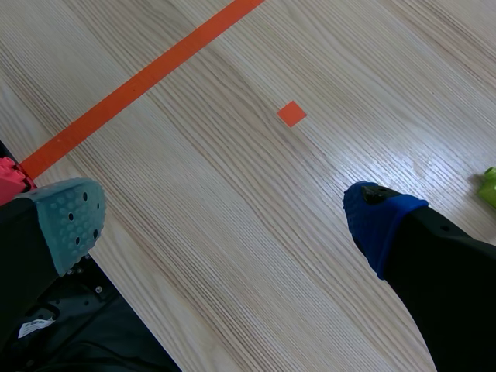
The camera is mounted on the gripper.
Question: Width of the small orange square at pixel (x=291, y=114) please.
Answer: 0.019 m

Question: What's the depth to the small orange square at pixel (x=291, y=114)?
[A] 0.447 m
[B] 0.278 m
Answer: B

